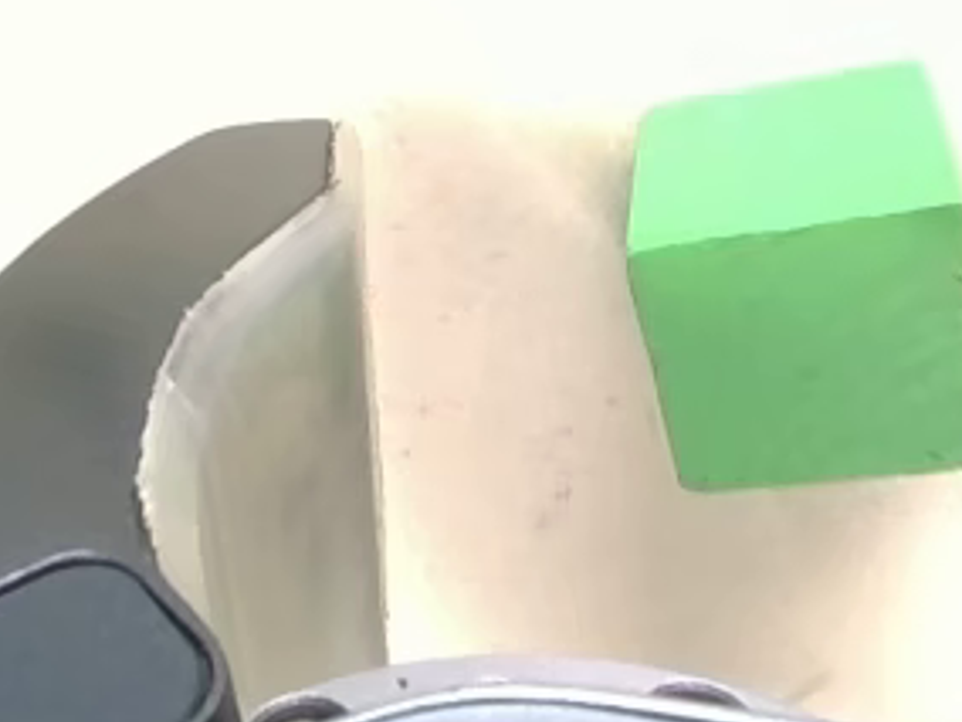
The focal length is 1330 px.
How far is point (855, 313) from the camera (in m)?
0.158
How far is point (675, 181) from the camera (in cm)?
17.3
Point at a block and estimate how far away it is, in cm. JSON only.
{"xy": [804, 276], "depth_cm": 15.7}
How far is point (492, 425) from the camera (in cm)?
23.4
